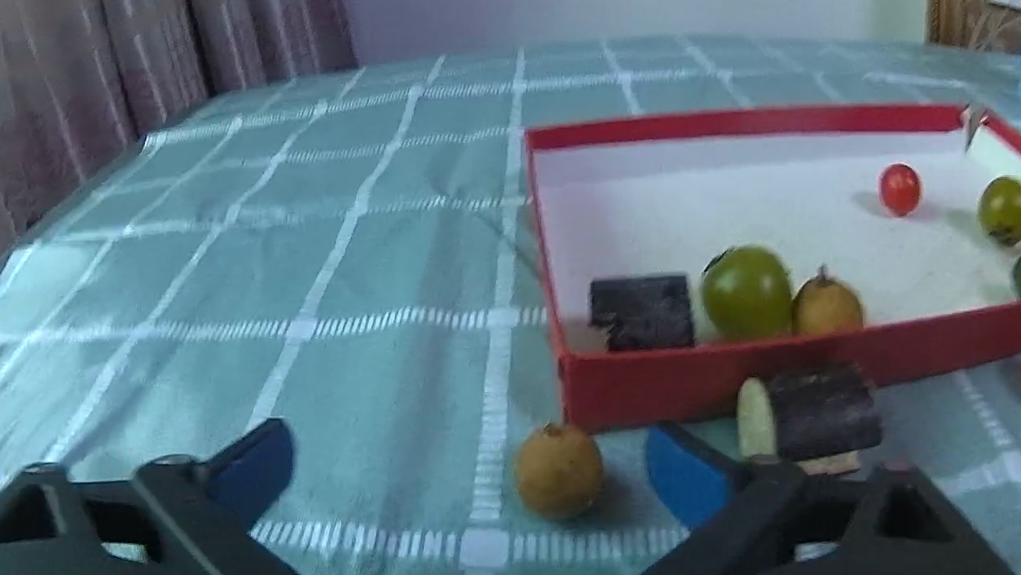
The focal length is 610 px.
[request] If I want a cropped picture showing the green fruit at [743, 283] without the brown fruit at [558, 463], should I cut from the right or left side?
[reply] left
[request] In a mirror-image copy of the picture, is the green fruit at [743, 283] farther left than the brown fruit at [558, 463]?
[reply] yes
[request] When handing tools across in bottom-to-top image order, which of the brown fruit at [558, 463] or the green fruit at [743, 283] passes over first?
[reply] the brown fruit
